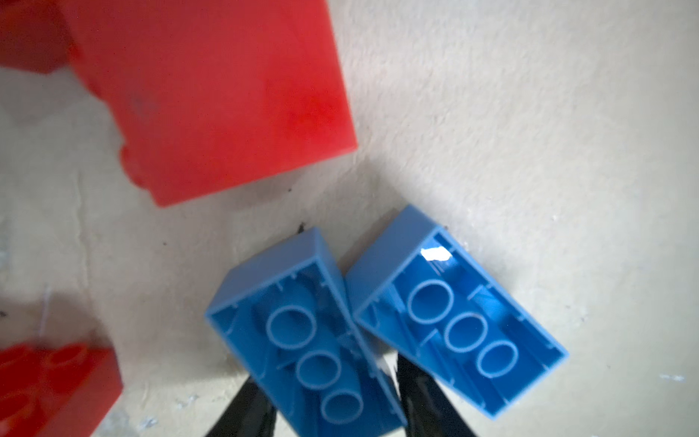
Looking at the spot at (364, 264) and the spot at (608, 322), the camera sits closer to the spot at (364, 264).
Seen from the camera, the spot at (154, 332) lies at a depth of 8.6cm.
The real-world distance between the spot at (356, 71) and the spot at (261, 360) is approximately 8.0cm.
